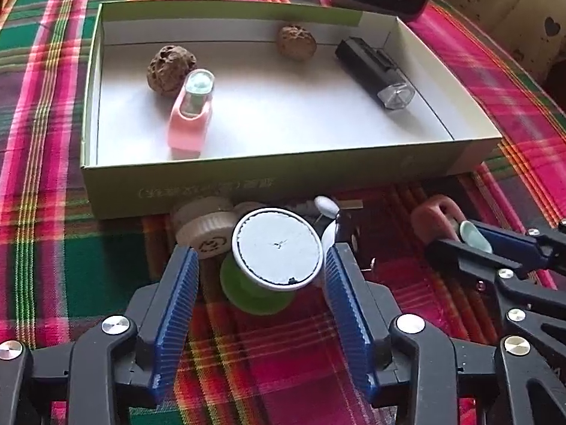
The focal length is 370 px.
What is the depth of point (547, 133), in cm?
30.1
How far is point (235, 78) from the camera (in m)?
0.236
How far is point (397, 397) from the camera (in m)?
0.063
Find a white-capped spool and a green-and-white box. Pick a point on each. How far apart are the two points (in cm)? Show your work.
White-capped spool: at (275, 245), depth ≈ 12.9 cm
Green-and-white box: at (291, 129), depth ≈ 21.5 cm
Offset in the image plane ≈ 5.0 cm
Depth offset = 21.5 - 12.9 = 8.6 cm
Distance = sqrt(offset in the image plane^2 + depth offset^2) = sqrt(5.0^2 + 8.6^2) = 9.9 cm
